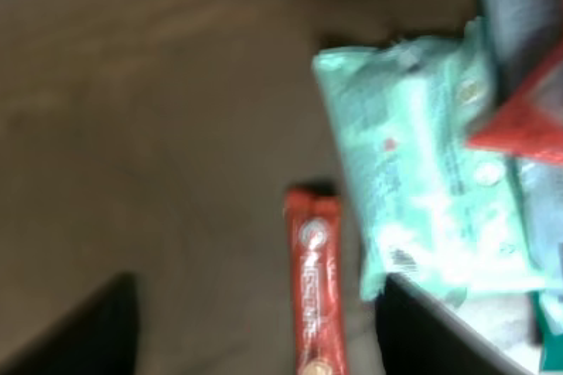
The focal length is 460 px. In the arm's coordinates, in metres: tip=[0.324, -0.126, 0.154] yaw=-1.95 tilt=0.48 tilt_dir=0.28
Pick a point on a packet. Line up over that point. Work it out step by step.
Packet: at (409, 94)
Going straight down, the gripper lands at: (342, 175)
Offset right in the picture ≈ 0.033 m
Offset up in the picture ≈ 0.044 m
Picture right, in the arm's axes = (cos(yaw), sin(yaw)) = (cos(-1.95), sin(-1.95)) = (-0.370, -0.929)
Picture up, in the arm's axes = (-sin(yaw), cos(yaw)) = (0.929, -0.370)
Move = offset right · picture right + offset up · picture up = 0.033 · (-0.370, -0.929) + 0.044 · (0.929, -0.370) = (0.029, -0.047) m
New position = tip + move = (0.324, -0.126) + (0.029, -0.047) = (0.353, -0.173) m
Length of the move = √(0.029² + (-0.047)²) = 0.055 m
Lined up before moving (within 0.02 m)? 0.055 ≥ 0.02, so no
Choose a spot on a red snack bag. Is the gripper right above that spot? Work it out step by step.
Red snack bag: at (311, 211)
Going straight down, the gripper lands at: (342, 175)
Offset right in the picture ≈ -0.016 m
Offset up in the picture ≈ -0.020 m
Picture right, in the arm's axes = (cos(yaw), sin(yaw)) = (cos(-1.95), sin(-1.95)) = (-0.370, -0.929)
Picture up, in the arm's axes = (-sin(yaw), cos(yaw)) = (0.929, -0.370)
Move = offset right · picture right + offset up · picture up = -0.016 · (-0.370, -0.929) + (-0.020) · (0.929, -0.370) = (-0.013, 0.022) m
New position = tip + move = (0.324, -0.126) + (-0.013, 0.022) = (0.311, -0.104) m
Length of the move = √((-0.013)² + 0.022²) = 0.026 m
Lined up (within 0.02 m)? 0.026 ≥ 0.02, so no
